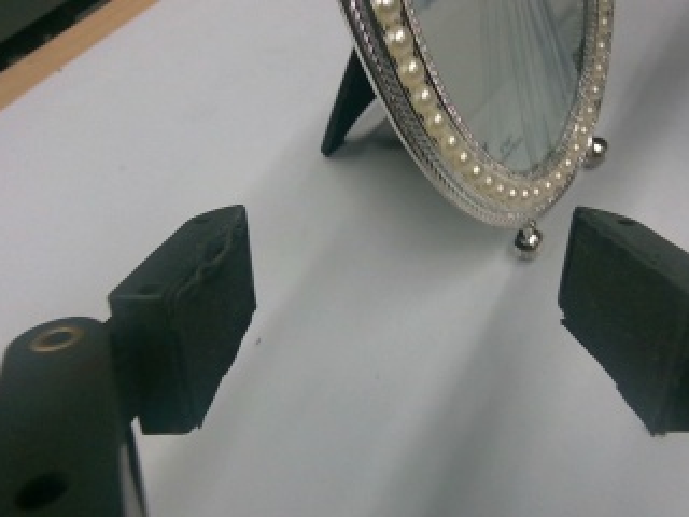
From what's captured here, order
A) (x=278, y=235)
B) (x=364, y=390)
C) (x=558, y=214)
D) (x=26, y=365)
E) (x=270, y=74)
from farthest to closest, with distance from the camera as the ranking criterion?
1. (x=270, y=74)
2. (x=278, y=235)
3. (x=558, y=214)
4. (x=364, y=390)
5. (x=26, y=365)

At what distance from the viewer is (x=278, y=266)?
0.198 metres

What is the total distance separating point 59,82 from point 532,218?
0.320 m

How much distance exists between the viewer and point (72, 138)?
0.283 metres

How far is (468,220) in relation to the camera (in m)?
0.191

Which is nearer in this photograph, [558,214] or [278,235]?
[558,214]

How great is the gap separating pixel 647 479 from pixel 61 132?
1.088 ft

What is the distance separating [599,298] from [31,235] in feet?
0.838

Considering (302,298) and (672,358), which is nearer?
(672,358)

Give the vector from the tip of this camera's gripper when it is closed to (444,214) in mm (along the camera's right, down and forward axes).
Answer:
(30, -14, 89)

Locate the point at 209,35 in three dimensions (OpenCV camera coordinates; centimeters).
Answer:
(-9.1, -15.2, 32.4)

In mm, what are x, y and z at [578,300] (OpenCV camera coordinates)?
(52, 9, 99)

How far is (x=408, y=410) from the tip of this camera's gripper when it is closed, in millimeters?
71

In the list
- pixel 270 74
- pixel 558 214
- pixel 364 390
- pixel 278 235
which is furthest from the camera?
pixel 270 74

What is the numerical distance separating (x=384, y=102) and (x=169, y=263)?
0.227ft

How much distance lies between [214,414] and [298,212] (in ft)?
0.303

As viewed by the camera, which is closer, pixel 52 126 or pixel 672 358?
pixel 672 358

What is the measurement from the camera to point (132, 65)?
12.57 inches

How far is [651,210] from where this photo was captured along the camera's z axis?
0.574 ft

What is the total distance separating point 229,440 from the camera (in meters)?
0.160

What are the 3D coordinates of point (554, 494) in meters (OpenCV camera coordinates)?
(0.060, 0.068, 0.129)

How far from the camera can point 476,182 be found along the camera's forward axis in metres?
0.139

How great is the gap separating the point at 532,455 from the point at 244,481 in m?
0.090

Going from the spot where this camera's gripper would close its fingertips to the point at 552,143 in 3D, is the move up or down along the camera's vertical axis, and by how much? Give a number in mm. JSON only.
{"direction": "up", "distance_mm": 38}

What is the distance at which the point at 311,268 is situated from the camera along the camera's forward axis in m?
0.194

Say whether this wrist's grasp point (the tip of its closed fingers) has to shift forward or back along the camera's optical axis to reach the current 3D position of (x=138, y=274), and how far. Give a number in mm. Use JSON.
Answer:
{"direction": "back", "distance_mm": 24}

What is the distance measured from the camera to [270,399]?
16.5 centimetres
